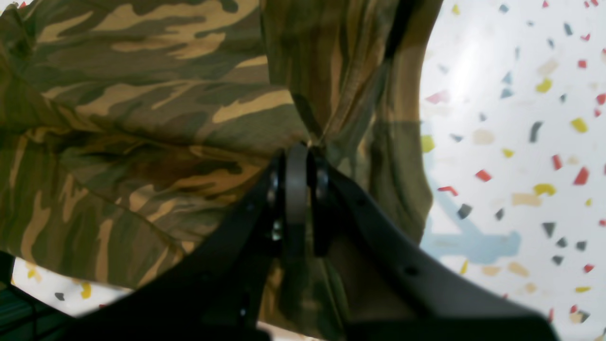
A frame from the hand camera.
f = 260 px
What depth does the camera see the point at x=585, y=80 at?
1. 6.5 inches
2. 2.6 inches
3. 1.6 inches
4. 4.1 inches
1
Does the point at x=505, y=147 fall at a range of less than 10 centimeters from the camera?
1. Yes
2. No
2
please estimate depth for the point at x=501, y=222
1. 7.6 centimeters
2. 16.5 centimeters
2
